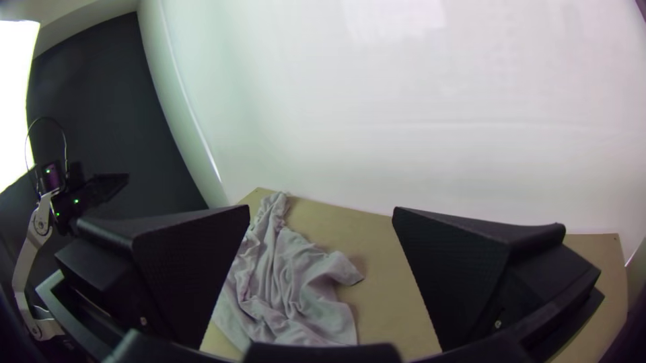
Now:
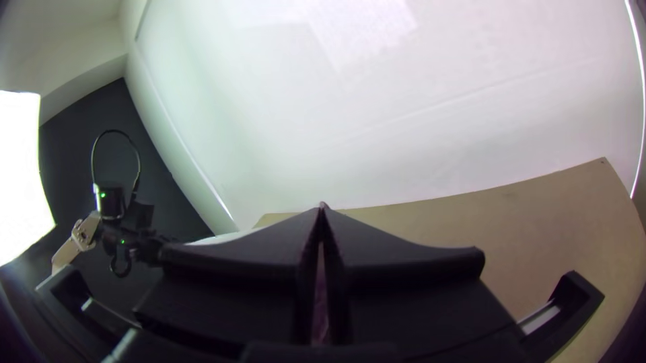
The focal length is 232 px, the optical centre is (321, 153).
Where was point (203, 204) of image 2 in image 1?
[195, 161]
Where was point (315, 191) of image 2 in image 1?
[322, 181]
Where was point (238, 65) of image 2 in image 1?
[265, 20]
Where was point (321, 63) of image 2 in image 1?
[371, 40]
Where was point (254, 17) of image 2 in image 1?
out of view
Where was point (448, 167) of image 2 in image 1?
[479, 198]
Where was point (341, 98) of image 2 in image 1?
[384, 88]
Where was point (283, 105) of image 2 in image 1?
[310, 77]
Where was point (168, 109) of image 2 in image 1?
[176, 54]
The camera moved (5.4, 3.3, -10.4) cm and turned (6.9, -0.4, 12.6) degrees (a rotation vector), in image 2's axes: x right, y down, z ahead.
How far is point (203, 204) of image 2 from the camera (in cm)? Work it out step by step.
Match in image 1: (195, 161)
Lens distortion: too large to triangulate
Depth by eye ~ 136.5 cm
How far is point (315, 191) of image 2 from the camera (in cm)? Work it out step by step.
Match in image 1: (322, 181)
Lens distortion: small
With the camera's turn undone = (322, 181) rotated by (-6.9, 0.4, -12.6) degrees = (333, 209)
Disparity in x = 333 - 315 = 18 px
Pixels from centre = 333 - 321 = 12 px
Depth = (focal length * move right - pixels from centre * move ahead) / disparity = (232 * 5.4 - 12 * (-10.4)) / 18 = (1252.8 - (-124.8)) / 18 = 1377.6 / 18 = 76.5 cm
